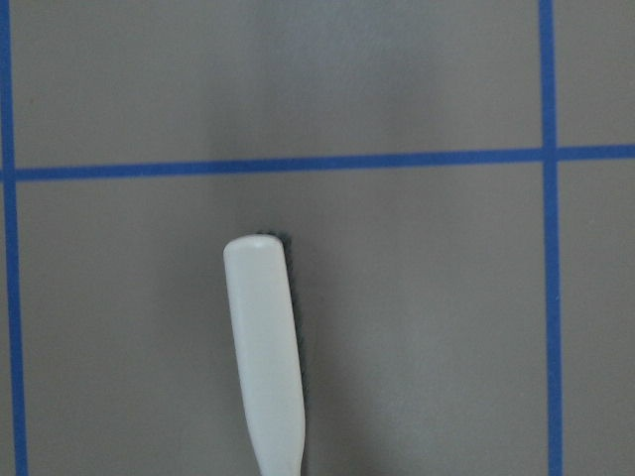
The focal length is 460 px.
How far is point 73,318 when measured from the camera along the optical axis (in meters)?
0.348

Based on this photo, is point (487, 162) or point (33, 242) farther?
point (33, 242)

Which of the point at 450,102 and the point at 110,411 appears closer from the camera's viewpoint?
the point at 450,102

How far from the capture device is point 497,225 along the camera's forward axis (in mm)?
324

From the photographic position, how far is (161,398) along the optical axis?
347 millimetres

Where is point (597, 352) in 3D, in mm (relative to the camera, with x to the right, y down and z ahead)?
(197, 82, 323)

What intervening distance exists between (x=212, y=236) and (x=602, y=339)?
0.944 feet

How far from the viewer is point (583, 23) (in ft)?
1.028

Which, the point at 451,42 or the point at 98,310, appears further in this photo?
the point at 98,310

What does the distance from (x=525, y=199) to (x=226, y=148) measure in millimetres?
215

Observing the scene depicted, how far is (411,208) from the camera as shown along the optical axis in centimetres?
32.7

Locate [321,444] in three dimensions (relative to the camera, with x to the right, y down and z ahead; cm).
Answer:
(0.2, 15.4, 34.0)

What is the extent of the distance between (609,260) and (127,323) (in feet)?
1.153

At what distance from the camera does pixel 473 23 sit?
1.044 ft

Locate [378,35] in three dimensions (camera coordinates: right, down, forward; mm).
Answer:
(42, -142, 323)

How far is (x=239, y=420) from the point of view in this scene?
1.128ft

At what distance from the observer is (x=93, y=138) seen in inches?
13.39

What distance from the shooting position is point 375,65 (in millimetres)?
324

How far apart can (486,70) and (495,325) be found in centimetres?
17.9

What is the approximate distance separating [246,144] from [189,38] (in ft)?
0.286

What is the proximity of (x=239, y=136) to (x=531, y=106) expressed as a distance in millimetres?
206
